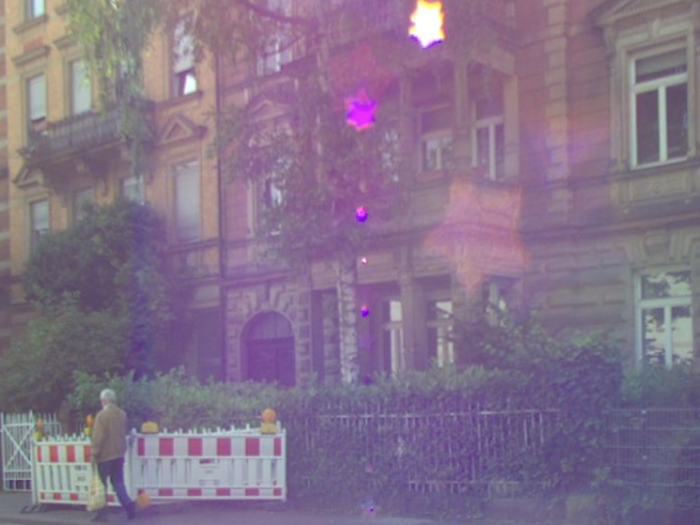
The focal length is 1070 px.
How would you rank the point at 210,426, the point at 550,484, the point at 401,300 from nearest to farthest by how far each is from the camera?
the point at 550,484, the point at 210,426, the point at 401,300

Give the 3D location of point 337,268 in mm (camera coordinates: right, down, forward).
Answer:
(-243, 140, 20226)

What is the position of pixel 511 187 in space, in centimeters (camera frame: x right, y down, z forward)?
(289, -128, 1933)

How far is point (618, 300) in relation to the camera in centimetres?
1831

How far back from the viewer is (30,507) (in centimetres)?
1580

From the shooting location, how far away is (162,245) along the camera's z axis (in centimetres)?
2627

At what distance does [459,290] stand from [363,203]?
3457 millimetres

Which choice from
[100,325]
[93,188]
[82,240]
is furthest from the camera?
[93,188]

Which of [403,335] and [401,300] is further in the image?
[401,300]

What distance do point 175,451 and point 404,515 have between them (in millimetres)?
3433

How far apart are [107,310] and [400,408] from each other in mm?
15900

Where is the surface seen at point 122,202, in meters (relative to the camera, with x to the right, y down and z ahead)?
(-5.54, -1.39, 26.47)

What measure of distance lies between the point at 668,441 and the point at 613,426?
2.95 feet

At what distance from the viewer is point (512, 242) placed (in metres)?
19.2

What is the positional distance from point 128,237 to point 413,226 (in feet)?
29.5

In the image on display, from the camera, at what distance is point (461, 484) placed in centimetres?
1324

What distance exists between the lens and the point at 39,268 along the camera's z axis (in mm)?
26959

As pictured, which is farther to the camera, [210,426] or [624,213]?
[624,213]

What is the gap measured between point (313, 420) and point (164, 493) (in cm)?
231

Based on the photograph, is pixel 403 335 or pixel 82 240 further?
pixel 82 240

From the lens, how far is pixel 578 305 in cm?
1879

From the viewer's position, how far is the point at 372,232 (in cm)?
1693

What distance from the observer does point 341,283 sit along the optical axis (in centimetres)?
1798
